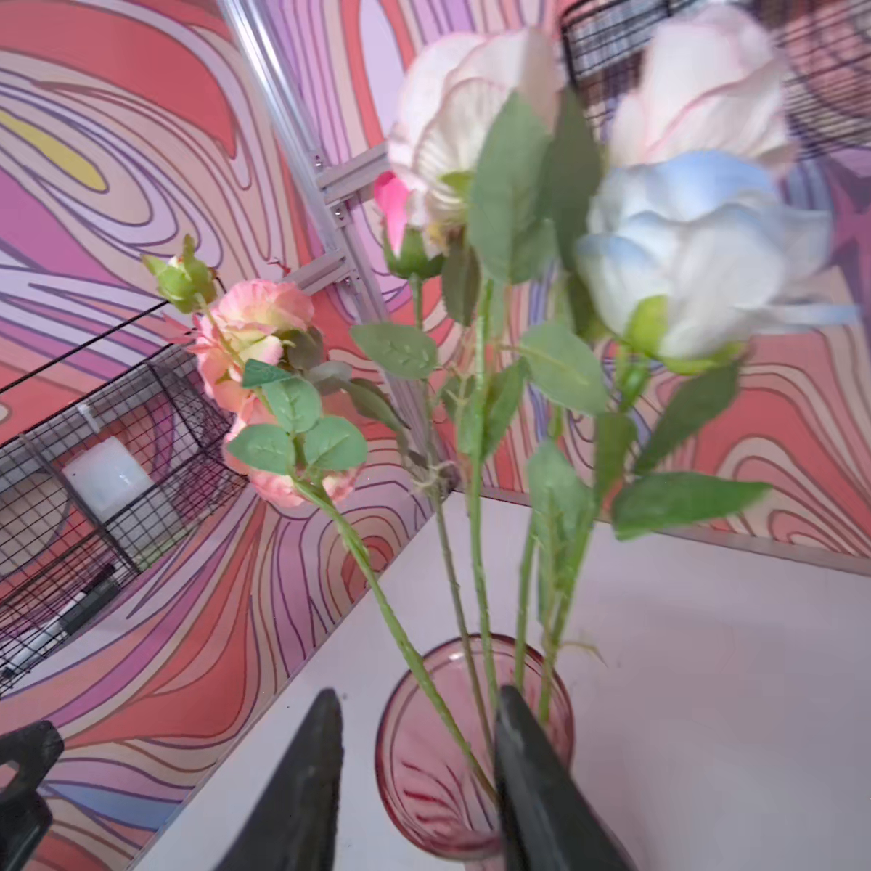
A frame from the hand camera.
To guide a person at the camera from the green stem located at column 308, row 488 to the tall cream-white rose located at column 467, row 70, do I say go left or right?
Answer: right
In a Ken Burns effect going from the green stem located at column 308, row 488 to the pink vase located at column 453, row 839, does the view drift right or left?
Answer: right
